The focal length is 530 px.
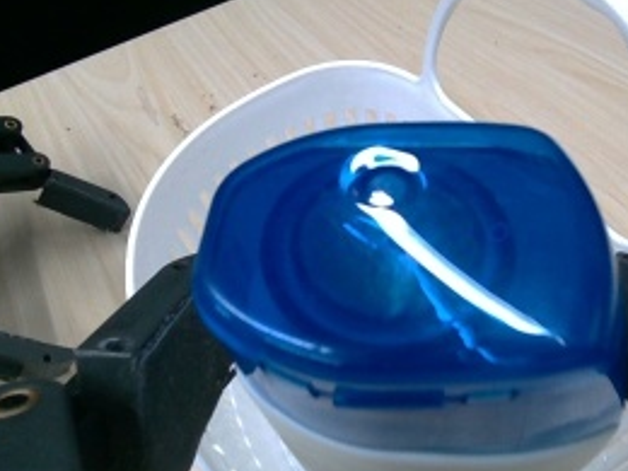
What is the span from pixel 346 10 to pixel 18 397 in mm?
380

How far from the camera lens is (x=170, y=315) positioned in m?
0.08

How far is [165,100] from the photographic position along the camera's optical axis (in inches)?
14.13

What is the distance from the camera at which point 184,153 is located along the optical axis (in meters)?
0.17

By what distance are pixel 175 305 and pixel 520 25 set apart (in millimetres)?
355

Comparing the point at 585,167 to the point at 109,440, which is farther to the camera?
the point at 585,167

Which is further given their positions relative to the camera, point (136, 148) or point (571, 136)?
point (136, 148)

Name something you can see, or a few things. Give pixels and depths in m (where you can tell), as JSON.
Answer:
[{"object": "white ribbed basket", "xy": [172, 189], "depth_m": 0.166}, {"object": "blue cap", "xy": [404, 252]}]

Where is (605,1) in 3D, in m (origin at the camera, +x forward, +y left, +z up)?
(0.094, -0.055, 0.044)

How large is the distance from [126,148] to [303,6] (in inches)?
6.96

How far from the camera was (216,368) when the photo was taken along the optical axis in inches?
3.60

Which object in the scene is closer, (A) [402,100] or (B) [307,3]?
(A) [402,100]

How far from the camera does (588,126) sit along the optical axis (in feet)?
0.94

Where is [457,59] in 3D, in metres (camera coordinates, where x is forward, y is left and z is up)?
(0.341, -0.095, 0.117)

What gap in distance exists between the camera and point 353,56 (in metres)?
0.36

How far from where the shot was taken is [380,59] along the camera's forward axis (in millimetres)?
351

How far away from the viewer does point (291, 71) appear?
0.36 m

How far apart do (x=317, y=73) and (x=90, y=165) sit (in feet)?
0.66
